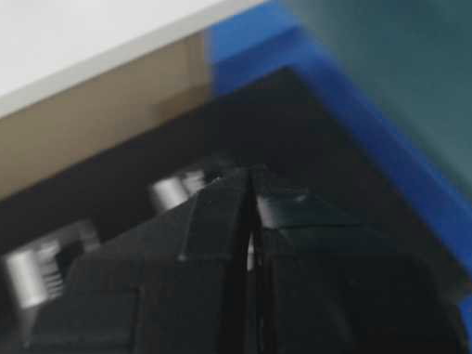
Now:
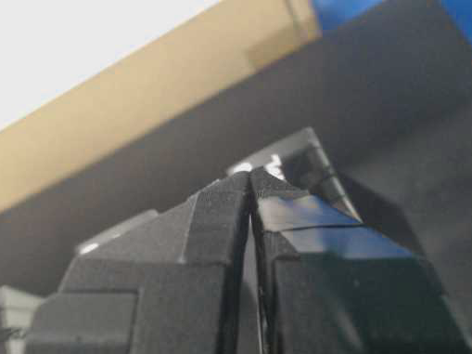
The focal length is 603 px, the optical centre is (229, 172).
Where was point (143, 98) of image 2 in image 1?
[57, 141]
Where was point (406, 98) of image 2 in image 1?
[282, 151]
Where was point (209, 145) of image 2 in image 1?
[115, 187]
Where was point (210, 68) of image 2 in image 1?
[120, 119]
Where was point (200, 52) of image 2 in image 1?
[117, 102]
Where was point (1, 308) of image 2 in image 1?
out of view
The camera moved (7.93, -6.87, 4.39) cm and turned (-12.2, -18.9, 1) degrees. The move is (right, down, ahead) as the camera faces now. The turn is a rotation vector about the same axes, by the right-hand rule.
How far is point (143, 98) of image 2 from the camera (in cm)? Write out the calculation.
In image 1: (57, 141)
Lens distortion: small
With the camera's turn undone = (57, 141) rotated by (12.2, 18.9, -1) degrees = (257, 13)
Parallax in x = 257 - 143 = 114 px
Pixels from centre = 257 - 229 = 28 px
Depth = (focal length * move right - pixels from centre * move ahead) / parallax = (603 * 7.93 - 28 * 4.39) / 114 = (4781.79 - 122.92) / 114 = 4658.87 / 114 = 40.9 cm
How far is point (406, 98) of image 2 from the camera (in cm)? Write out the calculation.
In image 1: (282, 151)
Lens distortion: small
With the camera's turn undone = (282, 151) rotated by (12.2, 18.9, -1) degrees = (501, 7)
Parallax in x = 501 - 406 = 95 px
Pixels from centre = 501 - 229 = 272 px
Depth = (focal length * move right - pixels from centre * move ahead) / parallax = (603 * 7.93 - 272 * 4.39) / 95 = (4781.79 - 1194.08) / 95 = 3587.71 / 95 = 37.8 cm
